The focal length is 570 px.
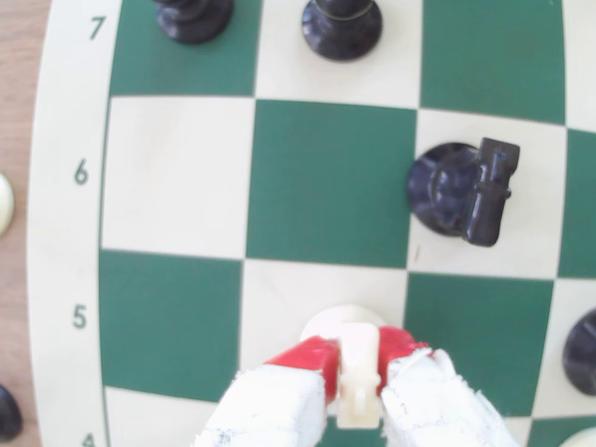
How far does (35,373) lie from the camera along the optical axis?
0.454 ft

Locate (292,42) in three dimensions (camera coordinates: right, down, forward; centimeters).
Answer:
(-0.2, -4.2, 12.7)

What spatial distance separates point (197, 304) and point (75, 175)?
45mm

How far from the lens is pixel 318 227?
13.0cm

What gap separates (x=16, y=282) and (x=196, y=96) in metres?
0.071

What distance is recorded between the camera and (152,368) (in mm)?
136

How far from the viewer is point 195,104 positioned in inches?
5.12

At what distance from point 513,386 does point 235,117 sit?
0.309 ft

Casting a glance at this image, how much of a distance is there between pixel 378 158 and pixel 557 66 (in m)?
0.051

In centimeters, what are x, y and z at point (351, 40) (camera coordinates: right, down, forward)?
(1.2, -4.1, 12.2)

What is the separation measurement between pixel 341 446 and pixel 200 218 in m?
0.066

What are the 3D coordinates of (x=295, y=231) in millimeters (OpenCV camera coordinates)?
(-1, 2, 130)

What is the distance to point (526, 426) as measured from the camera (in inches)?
5.08

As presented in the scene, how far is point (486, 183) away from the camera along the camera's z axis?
90 millimetres

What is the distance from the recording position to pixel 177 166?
13.1 cm

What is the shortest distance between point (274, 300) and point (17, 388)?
0.275 ft

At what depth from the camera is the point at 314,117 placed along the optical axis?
128 mm

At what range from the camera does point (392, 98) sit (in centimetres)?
12.6
